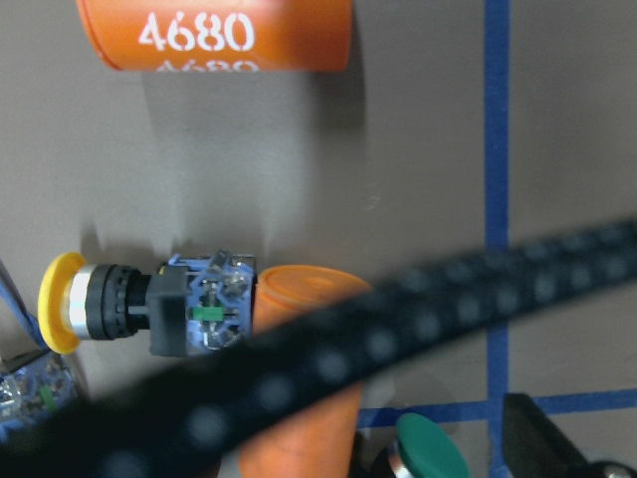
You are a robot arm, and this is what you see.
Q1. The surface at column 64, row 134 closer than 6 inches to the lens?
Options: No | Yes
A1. No

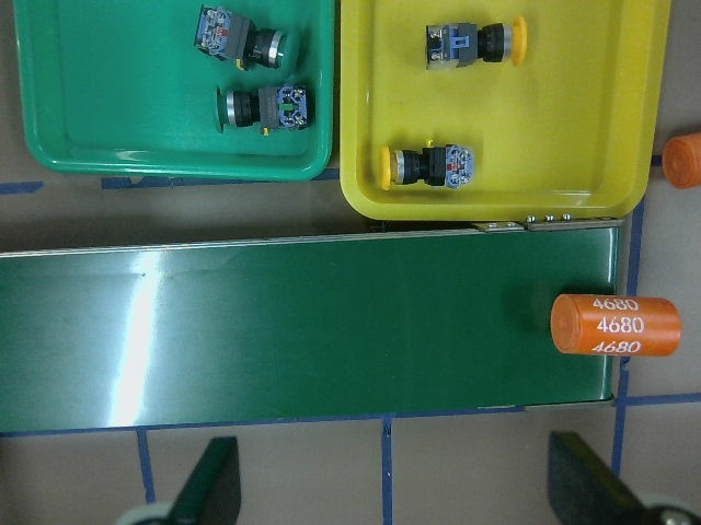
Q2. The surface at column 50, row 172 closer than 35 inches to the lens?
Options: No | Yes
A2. Yes

